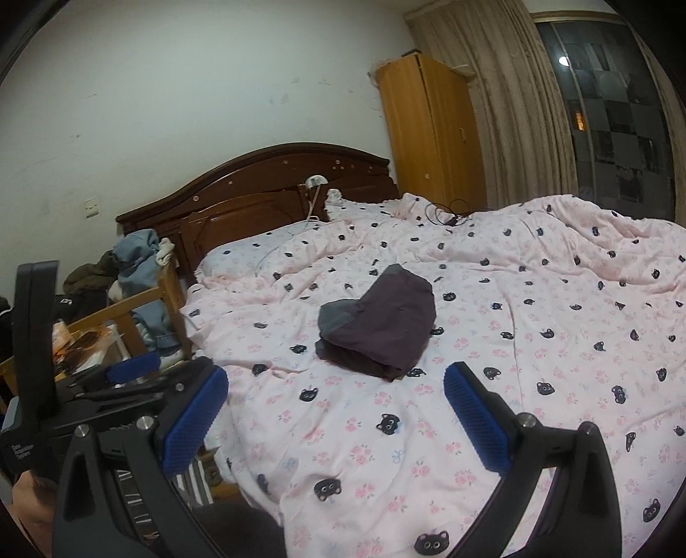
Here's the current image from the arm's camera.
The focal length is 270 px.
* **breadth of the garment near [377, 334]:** 18.8 centimeters
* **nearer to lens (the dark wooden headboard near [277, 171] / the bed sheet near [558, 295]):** the bed sheet
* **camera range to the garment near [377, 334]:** 39.1 centimeters
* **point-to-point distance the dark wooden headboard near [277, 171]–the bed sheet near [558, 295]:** 137.8 centimeters
